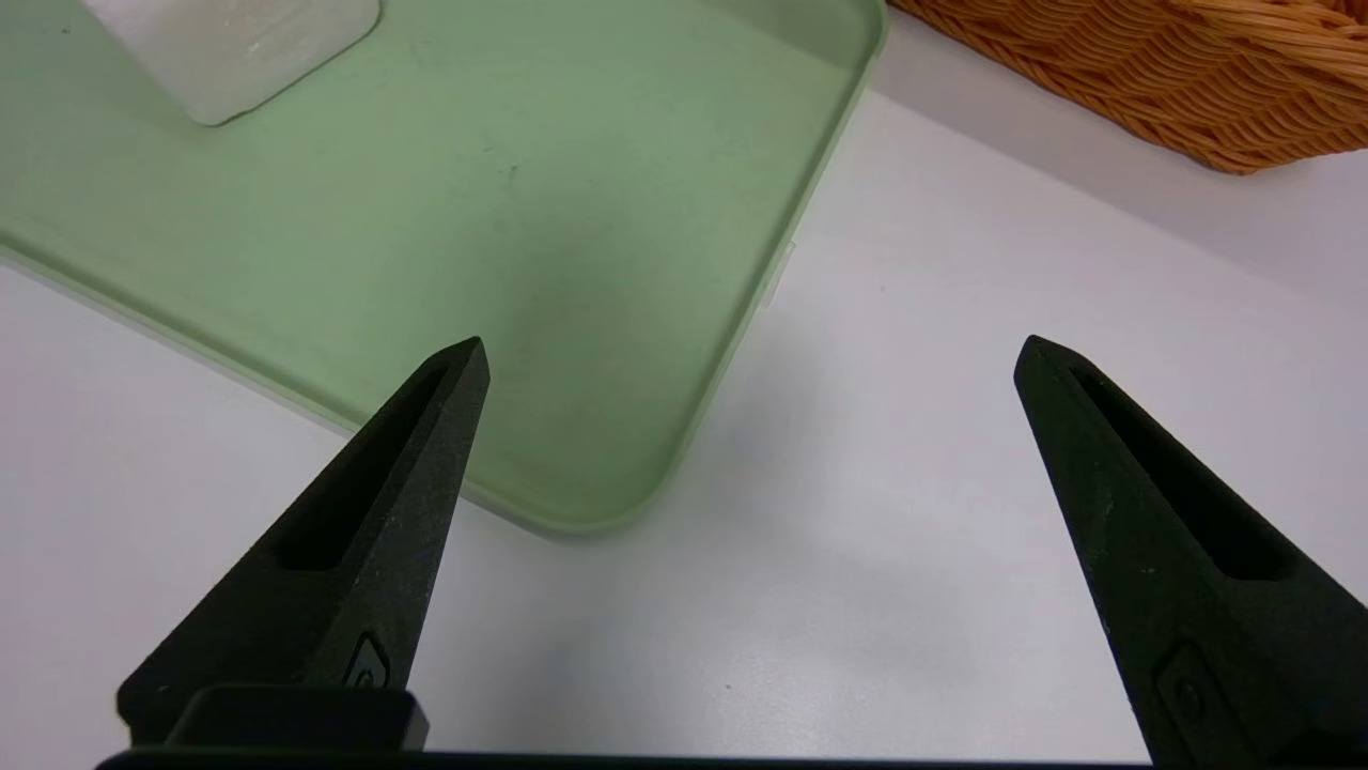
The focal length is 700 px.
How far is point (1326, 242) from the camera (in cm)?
29.3
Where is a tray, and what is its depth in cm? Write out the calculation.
Location: (525, 180)
Endpoints: (29, 266), (776, 266)
Size in the image = 776 − 29 = 747 px
Physical size ≈ 26.4 cm
Distance = focal length × physical size / size in the image = 700 × 26.4 / 747 = 24.7 cm
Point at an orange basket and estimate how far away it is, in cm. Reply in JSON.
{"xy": [1227, 76], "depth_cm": 24.7}
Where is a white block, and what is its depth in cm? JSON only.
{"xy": [226, 49], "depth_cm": 23.8}
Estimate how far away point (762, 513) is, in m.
0.242
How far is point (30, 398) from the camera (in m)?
0.232
